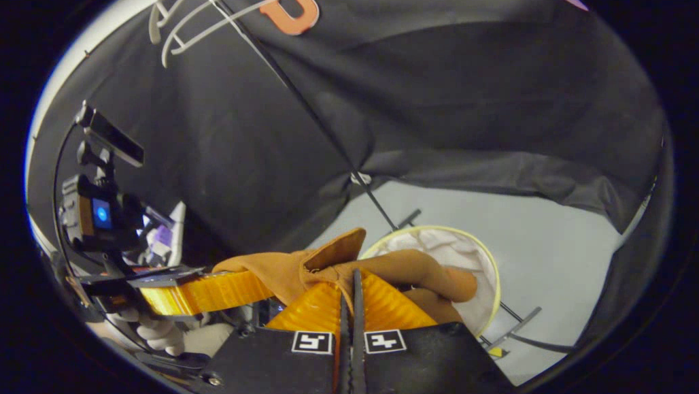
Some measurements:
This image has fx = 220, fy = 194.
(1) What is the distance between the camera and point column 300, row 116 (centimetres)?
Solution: 92 centimetres.
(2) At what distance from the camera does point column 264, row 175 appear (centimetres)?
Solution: 112 centimetres.
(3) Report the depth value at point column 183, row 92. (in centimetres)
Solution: 75 centimetres.
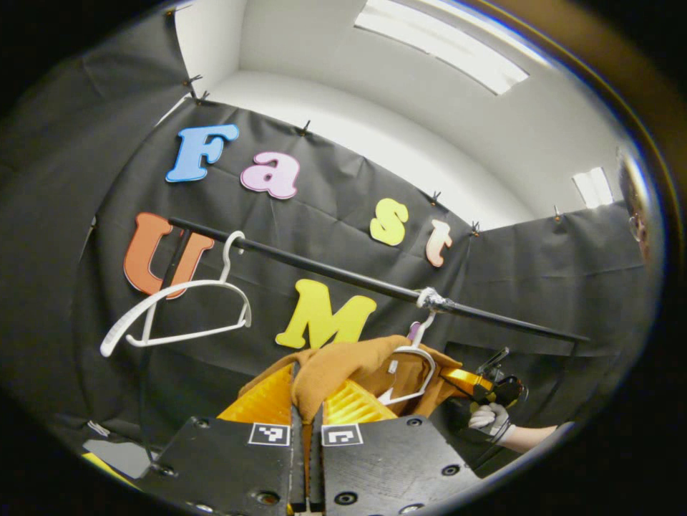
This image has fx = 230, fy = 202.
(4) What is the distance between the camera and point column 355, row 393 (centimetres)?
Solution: 10 centimetres.
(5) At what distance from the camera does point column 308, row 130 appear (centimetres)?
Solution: 88 centimetres.
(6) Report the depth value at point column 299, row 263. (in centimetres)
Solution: 29 centimetres.
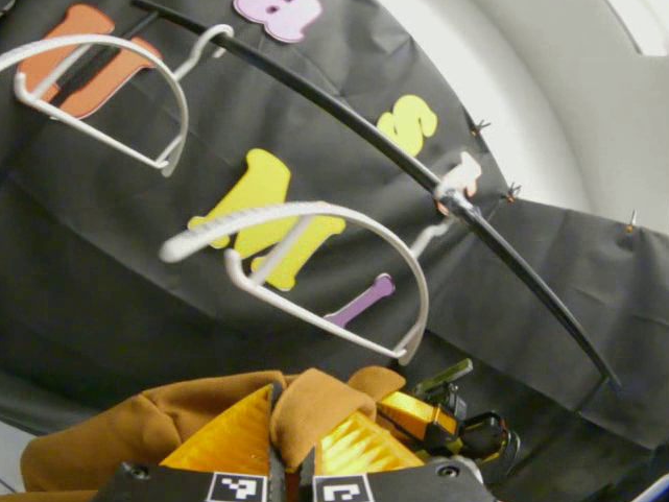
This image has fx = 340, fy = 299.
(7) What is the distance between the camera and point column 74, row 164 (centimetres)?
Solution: 50 centimetres.
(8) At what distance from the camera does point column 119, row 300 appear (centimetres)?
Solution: 63 centimetres.
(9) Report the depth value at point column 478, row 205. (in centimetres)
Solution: 117 centimetres.
